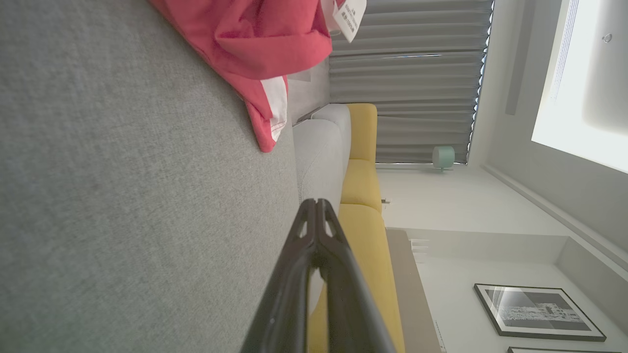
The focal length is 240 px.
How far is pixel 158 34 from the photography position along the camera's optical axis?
0.406 ft

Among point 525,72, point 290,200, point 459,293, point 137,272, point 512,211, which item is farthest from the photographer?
point 525,72

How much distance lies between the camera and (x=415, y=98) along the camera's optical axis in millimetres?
3344

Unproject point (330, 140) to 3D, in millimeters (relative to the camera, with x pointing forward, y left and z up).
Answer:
(1158, -78, 225)

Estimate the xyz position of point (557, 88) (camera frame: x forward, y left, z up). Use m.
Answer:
(2.312, -2.472, 1.012)

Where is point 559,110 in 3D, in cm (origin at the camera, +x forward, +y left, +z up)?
(231.2, -248.3, 78.4)

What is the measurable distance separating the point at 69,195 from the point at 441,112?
3919mm

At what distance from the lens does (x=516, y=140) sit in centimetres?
284.2

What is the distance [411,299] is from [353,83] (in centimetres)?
297.4

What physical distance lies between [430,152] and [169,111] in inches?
154.95

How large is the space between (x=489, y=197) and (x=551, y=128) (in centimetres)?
94.1

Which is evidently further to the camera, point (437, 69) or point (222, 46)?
point (437, 69)

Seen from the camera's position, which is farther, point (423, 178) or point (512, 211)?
point (423, 178)

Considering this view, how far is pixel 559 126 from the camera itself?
2302 mm

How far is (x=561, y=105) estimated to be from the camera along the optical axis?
2296mm

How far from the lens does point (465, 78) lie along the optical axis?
10.319 ft

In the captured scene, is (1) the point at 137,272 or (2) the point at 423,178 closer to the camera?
(1) the point at 137,272

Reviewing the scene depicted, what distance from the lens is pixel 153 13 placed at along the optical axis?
120mm

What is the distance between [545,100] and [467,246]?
5.990 ft

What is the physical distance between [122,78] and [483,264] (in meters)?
2.466

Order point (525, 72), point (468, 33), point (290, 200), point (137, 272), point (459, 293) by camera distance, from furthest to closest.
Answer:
1. point (468, 33)
2. point (525, 72)
3. point (459, 293)
4. point (290, 200)
5. point (137, 272)

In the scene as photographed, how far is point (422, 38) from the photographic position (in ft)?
10.059

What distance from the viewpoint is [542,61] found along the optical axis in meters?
2.424
